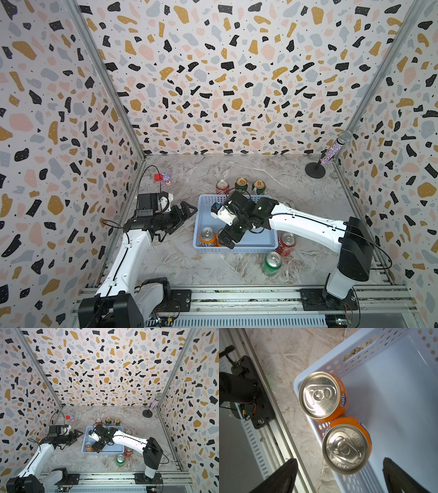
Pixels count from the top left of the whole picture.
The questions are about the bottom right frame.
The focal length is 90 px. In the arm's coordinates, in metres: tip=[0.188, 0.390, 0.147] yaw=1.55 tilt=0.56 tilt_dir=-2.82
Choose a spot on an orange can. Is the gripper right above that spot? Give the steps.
Orange can: pixel (345, 448)
Spot straight below the gripper: (342, 457)
Offset right in the image ≈ 0.003 m
Offset up in the image ≈ 0.010 m
Image right, in the arm's axes = (cos(yaw), sin(yaw)) = (cos(1.55), sin(1.55)) = (0.021, 1.000)
Image up, in the arm's axes = (-sin(yaw), cos(yaw)) = (-1.000, 0.021)
Move = offset right · image right + offset up · image up = 0.003 · (0.021, 1.000) + 0.010 · (-1.000, 0.021) = (-0.010, 0.003) m
New position = tip + move = (0.188, 0.390) + (-0.010, 0.003) = (0.178, 0.393) m
Distance to move = √((-0.010)² + 0.003²) = 0.010 m
Lined up (within 0.02 m)? 0.010 < 0.02, so yes
